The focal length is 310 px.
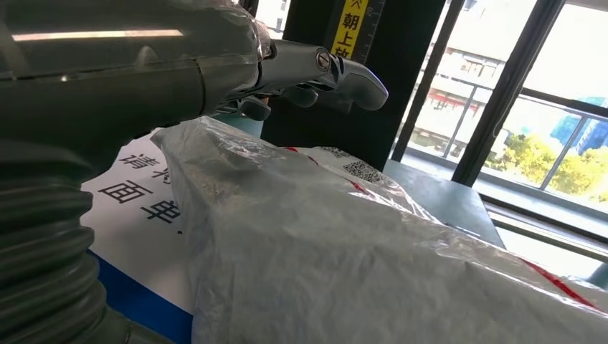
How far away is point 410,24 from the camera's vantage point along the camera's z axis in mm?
281

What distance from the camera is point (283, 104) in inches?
13.03

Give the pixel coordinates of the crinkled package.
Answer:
(373, 251)
